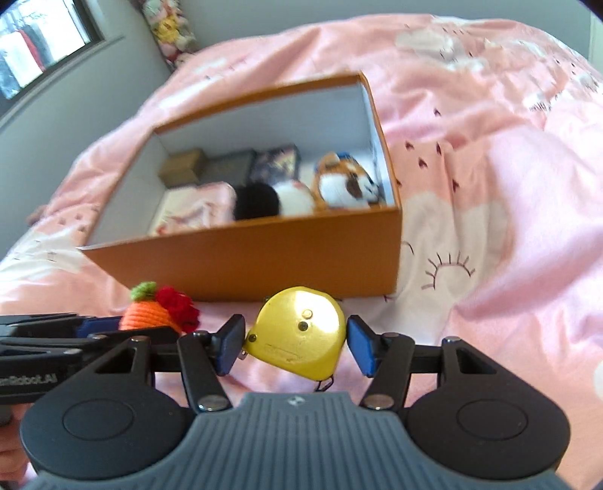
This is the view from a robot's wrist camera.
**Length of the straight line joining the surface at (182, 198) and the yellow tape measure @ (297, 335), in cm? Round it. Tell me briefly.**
I get 29 cm.

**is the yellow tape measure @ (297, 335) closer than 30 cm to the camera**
Yes

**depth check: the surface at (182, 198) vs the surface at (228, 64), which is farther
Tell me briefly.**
the surface at (228, 64)

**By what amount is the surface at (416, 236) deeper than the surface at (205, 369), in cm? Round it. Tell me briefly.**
by 19 cm

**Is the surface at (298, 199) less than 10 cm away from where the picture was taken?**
No

